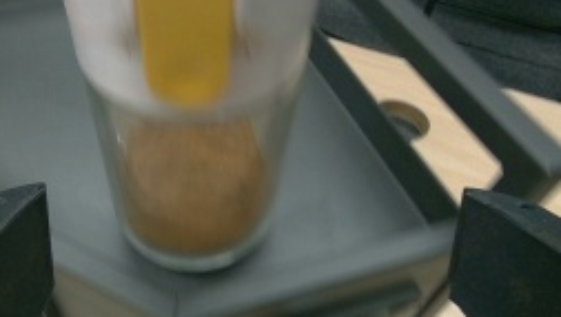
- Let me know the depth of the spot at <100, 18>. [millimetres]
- Somewhere near 105 millimetres.
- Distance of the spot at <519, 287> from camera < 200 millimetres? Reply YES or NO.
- YES
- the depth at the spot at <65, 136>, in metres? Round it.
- 0.21 metres, roughly.
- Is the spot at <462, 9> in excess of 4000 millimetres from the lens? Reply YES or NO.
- NO
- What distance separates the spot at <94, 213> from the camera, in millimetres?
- Maybe 182 millimetres.
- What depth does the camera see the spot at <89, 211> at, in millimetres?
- Close to 182 millimetres.
